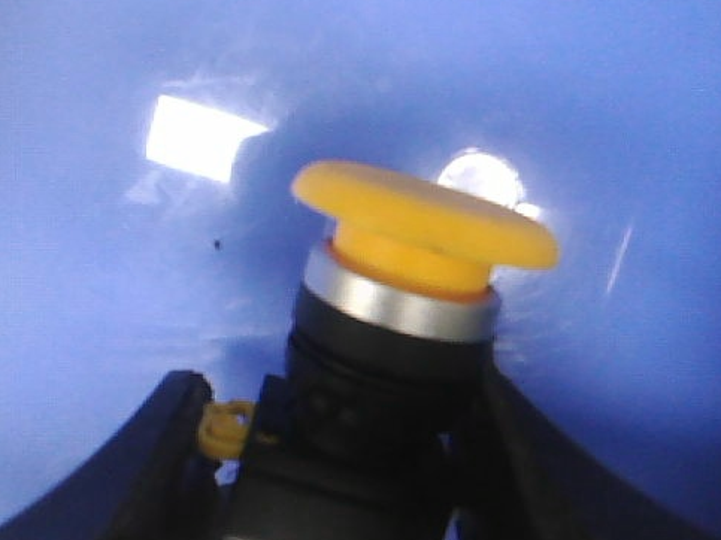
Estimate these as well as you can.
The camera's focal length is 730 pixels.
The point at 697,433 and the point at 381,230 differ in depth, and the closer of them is the point at 381,230.
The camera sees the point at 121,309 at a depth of 14.3 cm.
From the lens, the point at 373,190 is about 10.1 cm away.
